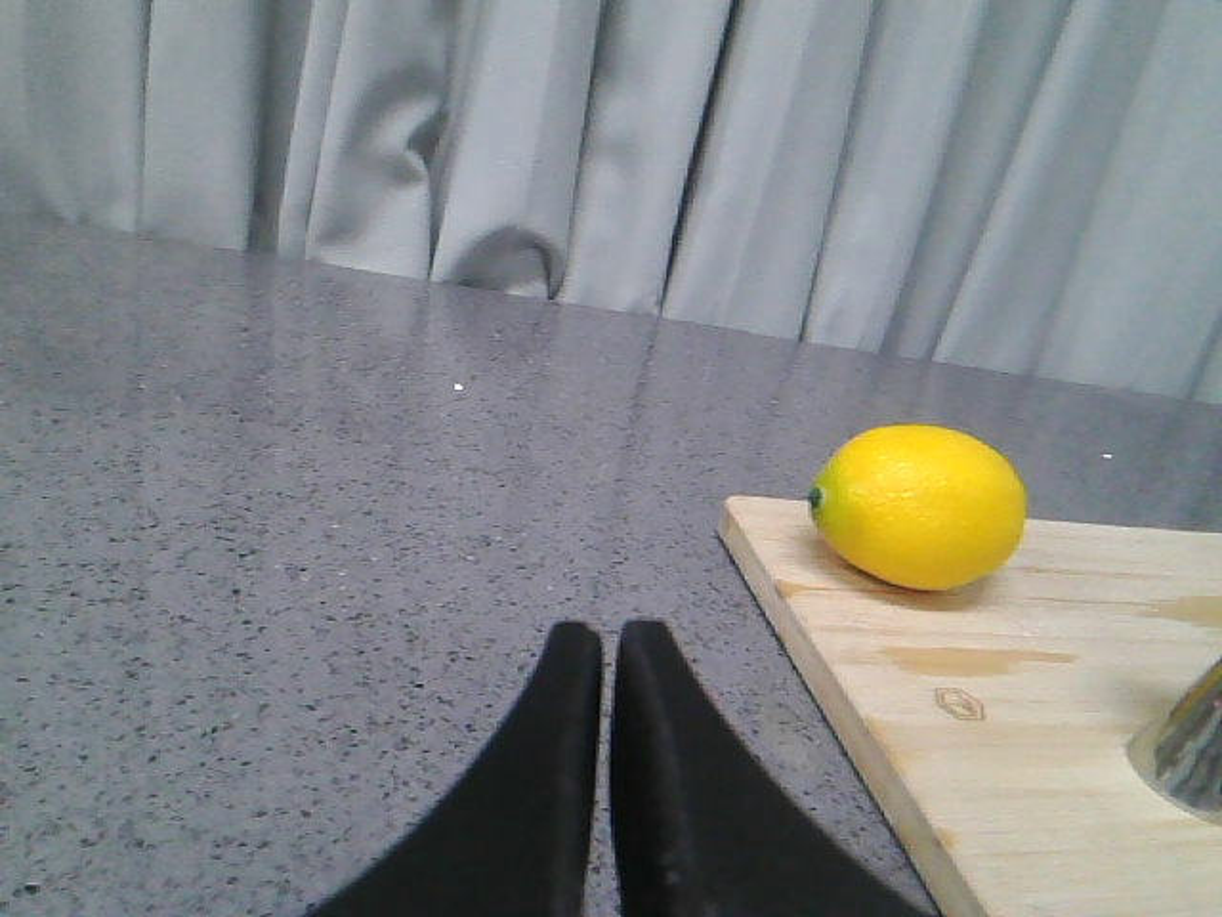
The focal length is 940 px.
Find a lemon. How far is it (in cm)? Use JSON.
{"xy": [919, 503], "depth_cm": 35.2}
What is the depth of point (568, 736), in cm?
8.4
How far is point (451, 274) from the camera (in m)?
0.709
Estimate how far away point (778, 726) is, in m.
0.318
